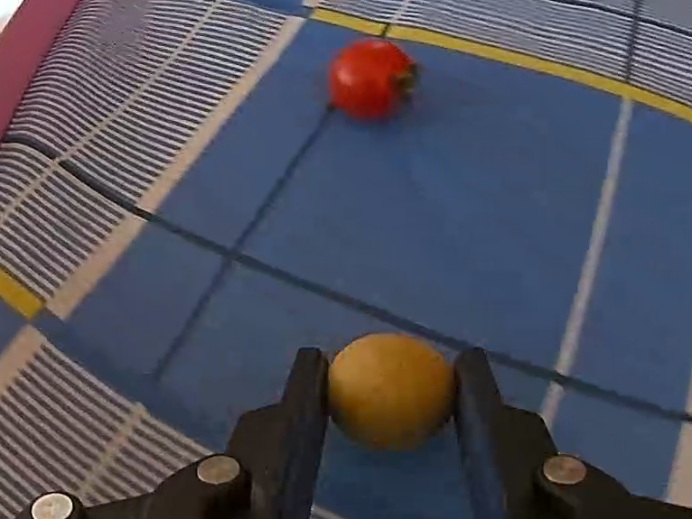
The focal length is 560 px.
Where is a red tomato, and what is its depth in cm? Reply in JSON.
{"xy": [373, 76], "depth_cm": 17.1}
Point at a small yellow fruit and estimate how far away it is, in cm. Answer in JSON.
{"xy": [388, 385], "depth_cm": 10.6}
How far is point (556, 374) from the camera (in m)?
0.132
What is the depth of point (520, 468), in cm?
8.1
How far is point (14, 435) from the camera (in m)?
0.115
